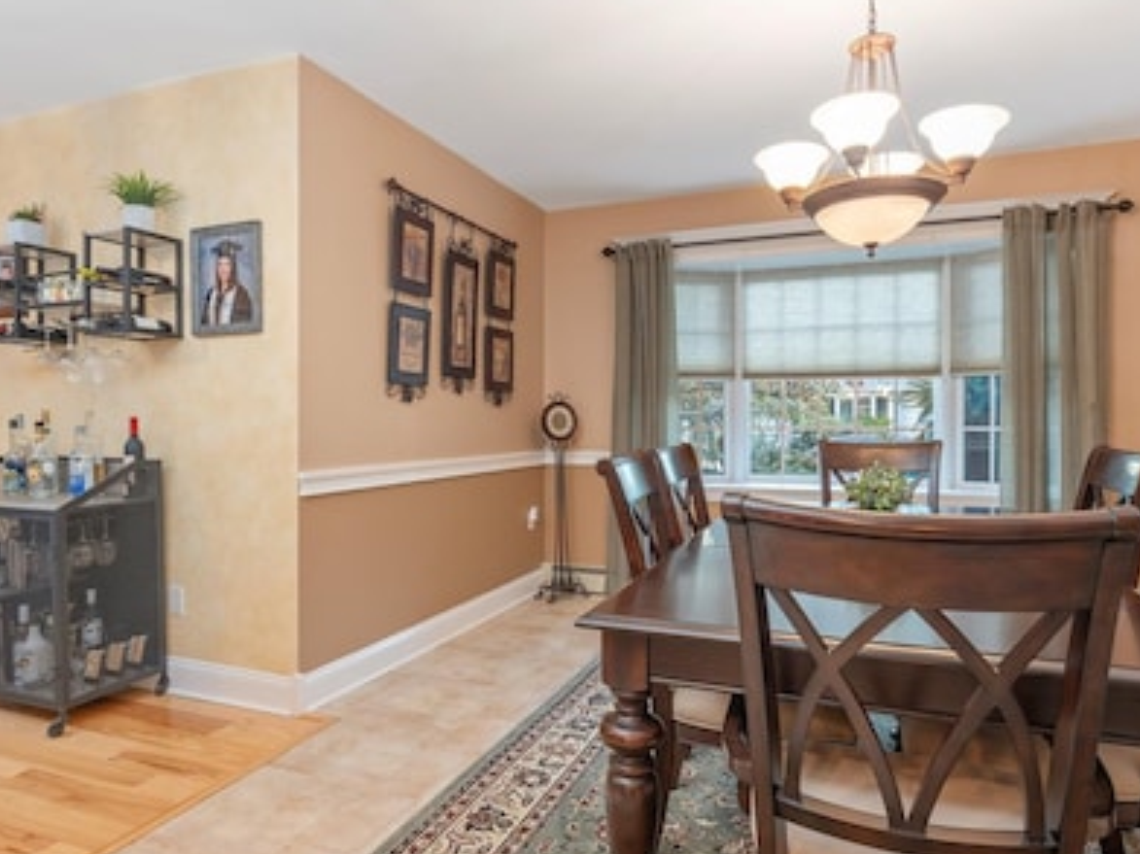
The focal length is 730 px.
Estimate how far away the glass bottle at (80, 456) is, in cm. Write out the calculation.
Edges: (84, 424), (79, 496)
Actual size ≈ 29.8 cm
Size in the image = √((84 - 79)² + (496 - 424)²) = 72 px
Depth = focal length × actual size / size in the image = 730 × 29.8 / 72 = 302.1 cm
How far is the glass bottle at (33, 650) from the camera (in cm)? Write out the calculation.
Edges: (24, 605), (24, 687)
Actual size ≈ 31.7 cm
Size in the image = 687 - 605 = 82 px
Depth = focal length × actual size / size in the image = 730 × 31.7 / 82 = 282.2 cm
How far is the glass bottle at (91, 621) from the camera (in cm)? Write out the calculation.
Edges: (93, 587), (93, 648)
Actual size ≈ 23.7 cm
Size in the image = 648 - 587 = 61 px
Depth = focal length × actual size / size in the image = 730 × 23.7 / 61 = 283.6 cm
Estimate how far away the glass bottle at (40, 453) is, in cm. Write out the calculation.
Edges: (46, 409), (40, 497)
Actual size ≈ 37.3 cm
Size in the image = √((46 - 40)² + (497 - 409)²) = 88 px
Depth = focal length × actual size / size in the image = 730 × 37.3 / 88 = 309.4 cm
